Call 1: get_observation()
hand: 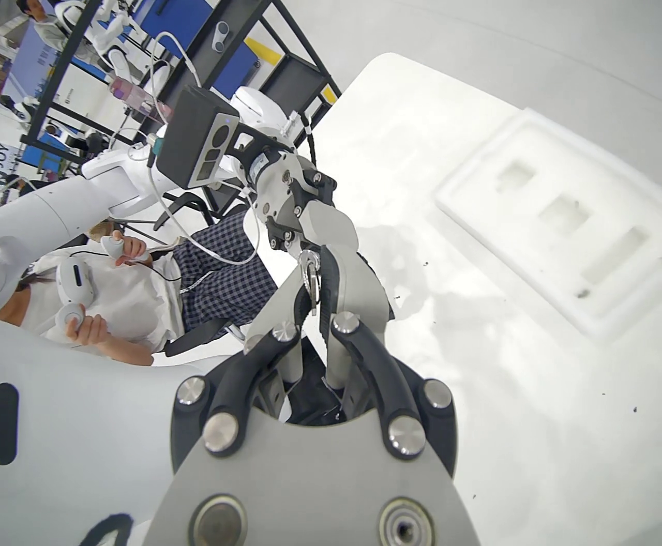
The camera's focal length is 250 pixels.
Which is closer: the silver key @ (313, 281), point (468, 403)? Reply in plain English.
In the depth comparison of the silver key @ (313, 281) and point (468, 403), the closer one is the silver key @ (313, 281).
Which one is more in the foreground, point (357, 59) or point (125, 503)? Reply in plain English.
In the comparison between point (357, 59) and point (125, 503), the closer to the camera is point (125, 503).
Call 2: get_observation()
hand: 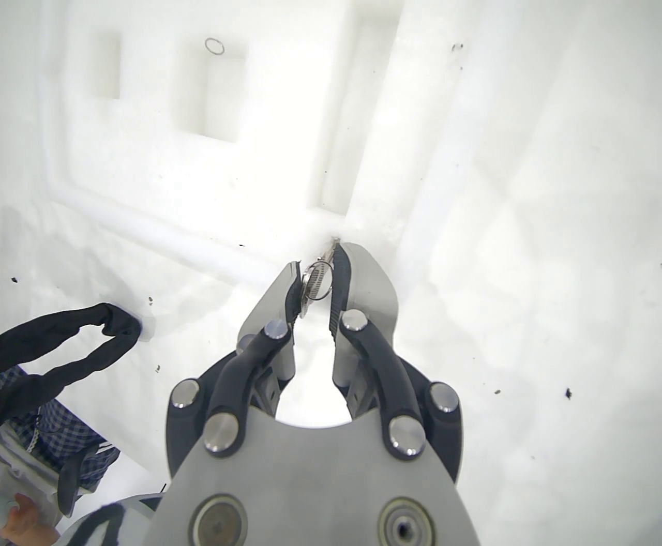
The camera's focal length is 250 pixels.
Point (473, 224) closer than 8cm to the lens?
Nope.
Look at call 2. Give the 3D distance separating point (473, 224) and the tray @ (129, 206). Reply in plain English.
Measured in 3D, the distance from point (473, 224) to the tray @ (129, 206) is 28.2cm.
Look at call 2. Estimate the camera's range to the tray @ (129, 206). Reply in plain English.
Measured from the camera, the tray @ (129, 206) is 22.3cm away.
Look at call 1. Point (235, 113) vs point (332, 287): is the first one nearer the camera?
Nope.
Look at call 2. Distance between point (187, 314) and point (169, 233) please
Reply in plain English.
The distance of point (187, 314) from point (169, 233) is about 7.9cm.
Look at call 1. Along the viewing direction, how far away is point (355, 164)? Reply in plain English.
The scene depth at point (355, 164) is 57.8cm.
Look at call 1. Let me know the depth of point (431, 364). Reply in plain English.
The range from the camera to point (431, 364) is 42.3cm.
